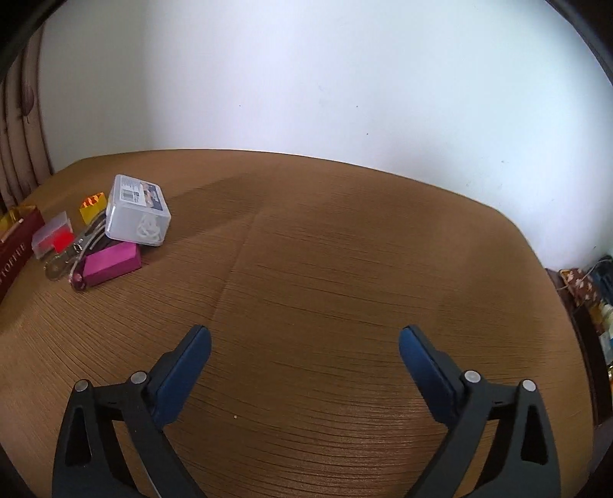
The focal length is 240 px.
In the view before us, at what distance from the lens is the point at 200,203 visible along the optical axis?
29.3 cm

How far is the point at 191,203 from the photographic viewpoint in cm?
28.9

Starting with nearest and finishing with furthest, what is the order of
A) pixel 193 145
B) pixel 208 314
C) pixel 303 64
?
pixel 208 314
pixel 303 64
pixel 193 145

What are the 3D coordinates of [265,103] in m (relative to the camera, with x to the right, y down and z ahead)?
(-0.077, -0.295, 0.369)

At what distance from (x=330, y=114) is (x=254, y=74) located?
0.548ft

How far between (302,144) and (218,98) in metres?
0.198

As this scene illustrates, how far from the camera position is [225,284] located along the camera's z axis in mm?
225

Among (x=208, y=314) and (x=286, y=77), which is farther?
(x=286, y=77)

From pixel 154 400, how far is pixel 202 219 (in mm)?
256

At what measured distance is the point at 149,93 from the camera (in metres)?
0.328

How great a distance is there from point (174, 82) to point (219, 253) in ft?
1.321

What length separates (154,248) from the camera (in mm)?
228

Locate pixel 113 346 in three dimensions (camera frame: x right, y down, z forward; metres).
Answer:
(-0.170, 0.077, 0.145)

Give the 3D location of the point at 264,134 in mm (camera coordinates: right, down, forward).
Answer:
(-81, -249, 416)

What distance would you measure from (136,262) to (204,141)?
0.334 metres

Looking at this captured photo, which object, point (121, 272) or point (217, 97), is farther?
point (217, 97)

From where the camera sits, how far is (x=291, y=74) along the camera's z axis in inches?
12.90

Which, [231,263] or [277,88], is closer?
[231,263]

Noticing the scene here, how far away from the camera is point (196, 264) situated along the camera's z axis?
0.752 ft

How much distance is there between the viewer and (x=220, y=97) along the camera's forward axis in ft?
1.168

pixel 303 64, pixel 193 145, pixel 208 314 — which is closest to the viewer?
pixel 208 314

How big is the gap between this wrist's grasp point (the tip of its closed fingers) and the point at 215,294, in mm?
122

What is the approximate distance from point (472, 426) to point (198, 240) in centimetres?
27.9

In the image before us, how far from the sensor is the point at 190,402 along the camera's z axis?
14.3 centimetres

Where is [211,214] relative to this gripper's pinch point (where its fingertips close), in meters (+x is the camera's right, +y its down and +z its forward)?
(-0.124, -0.095, 0.155)
